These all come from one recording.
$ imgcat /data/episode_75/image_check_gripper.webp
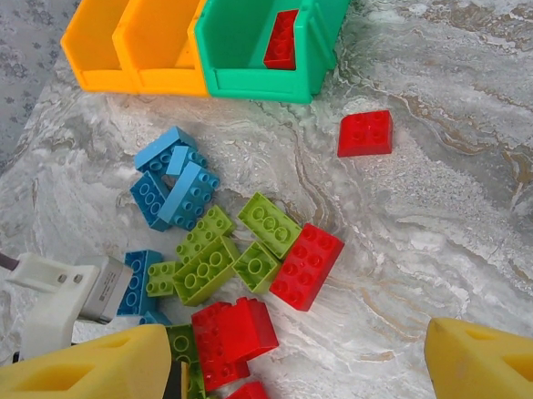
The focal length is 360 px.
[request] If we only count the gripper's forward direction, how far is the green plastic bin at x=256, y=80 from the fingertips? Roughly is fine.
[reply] Around 29 centimetres.
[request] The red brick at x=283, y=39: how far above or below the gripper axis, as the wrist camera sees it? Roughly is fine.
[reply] Up 7 centimetres.
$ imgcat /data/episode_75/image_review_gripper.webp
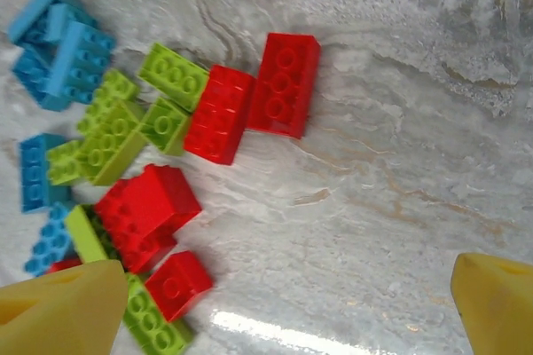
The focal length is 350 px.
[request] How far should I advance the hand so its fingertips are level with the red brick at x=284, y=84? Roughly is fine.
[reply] Around 15 centimetres.
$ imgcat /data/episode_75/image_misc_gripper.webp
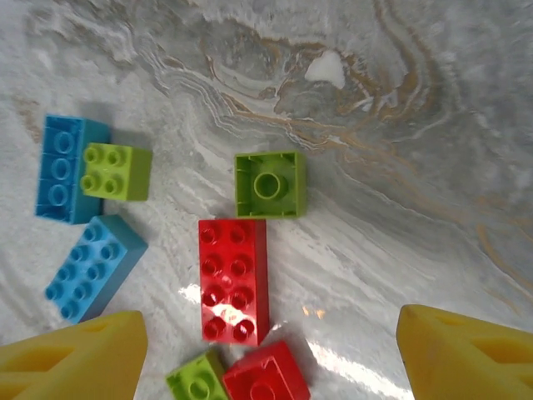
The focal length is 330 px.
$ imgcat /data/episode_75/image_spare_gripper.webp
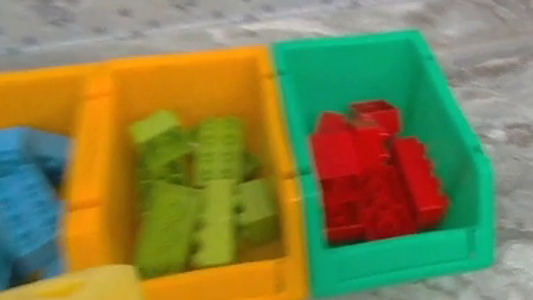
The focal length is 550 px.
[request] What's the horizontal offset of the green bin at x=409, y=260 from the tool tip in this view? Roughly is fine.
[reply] Right 4 centimetres.
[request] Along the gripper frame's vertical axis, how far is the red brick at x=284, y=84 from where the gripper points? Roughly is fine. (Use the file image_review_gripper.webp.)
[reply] Up 1 centimetre.
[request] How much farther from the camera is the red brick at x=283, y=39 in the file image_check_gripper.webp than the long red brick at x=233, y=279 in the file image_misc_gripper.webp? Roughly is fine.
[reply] 20 centimetres.
